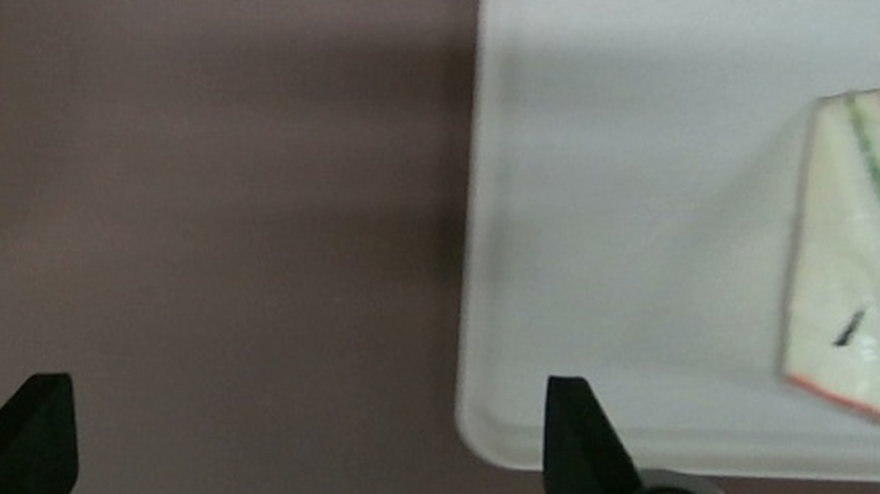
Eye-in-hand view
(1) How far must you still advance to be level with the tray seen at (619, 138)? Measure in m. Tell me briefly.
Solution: Around 0.204m to go.
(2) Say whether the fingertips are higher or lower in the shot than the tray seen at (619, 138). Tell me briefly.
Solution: The fingertips are lower in the shot.
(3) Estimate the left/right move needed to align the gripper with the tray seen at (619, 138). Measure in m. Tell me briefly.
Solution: 0.125m to the right, roughly.
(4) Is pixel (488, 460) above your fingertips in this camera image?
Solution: No.
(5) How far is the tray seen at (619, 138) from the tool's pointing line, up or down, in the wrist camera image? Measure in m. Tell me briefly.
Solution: Should be 0.015m up.
